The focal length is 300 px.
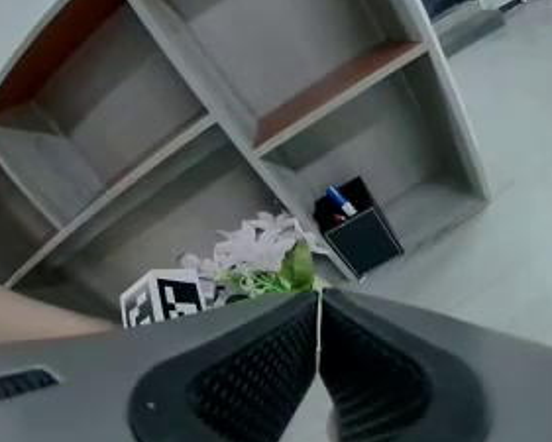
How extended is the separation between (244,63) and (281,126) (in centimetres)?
14.1

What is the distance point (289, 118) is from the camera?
0.36 meters

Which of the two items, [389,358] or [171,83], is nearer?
[389,358]

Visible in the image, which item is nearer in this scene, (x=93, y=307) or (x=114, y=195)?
(x=114, y=195)

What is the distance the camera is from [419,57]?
31.2cm

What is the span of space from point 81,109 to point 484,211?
687mm

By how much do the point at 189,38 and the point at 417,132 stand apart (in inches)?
15.92

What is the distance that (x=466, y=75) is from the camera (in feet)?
6.23

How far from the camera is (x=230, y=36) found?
38.1 centimetres

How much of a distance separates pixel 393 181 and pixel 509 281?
0.912 ft

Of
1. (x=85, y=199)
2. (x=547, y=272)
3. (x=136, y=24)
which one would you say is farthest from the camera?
(x=85, y=199)

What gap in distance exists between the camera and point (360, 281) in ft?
1.57

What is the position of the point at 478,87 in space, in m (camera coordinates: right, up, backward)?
(1.504, 0.943, -1.727)

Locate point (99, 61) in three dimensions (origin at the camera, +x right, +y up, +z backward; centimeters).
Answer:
(-29.3, 23.5, -40.4)

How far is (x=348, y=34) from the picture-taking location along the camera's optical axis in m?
0.38

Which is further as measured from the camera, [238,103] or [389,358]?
[238,103]

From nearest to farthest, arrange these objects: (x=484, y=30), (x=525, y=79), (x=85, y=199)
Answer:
(x=85, y=199)
(x=525, y=79)
(x=484, y=30)

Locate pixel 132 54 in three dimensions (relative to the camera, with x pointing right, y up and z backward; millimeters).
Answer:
(-233, 244, -398)

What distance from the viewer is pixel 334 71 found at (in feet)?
1.31

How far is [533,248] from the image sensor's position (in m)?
0.31

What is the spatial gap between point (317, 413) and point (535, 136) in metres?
1.71

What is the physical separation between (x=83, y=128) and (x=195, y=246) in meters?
0.31

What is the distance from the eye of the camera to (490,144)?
137.8cm
